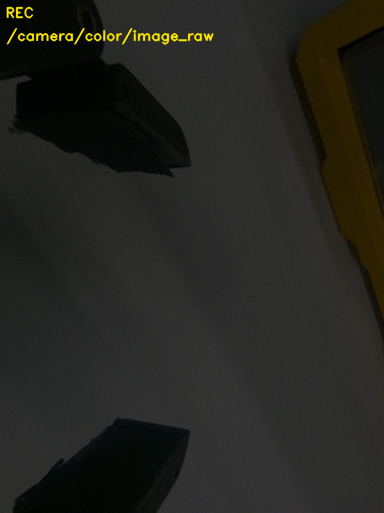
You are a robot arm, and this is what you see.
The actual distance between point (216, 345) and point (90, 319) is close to 0.08 meters.
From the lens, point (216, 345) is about 0.20 meters away.
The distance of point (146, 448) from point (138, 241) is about 0.11 meters.
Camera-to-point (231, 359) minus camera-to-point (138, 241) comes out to 0.03 meters.
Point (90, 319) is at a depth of 0.17 meters.
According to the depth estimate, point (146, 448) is 0.09 meters from the camera.
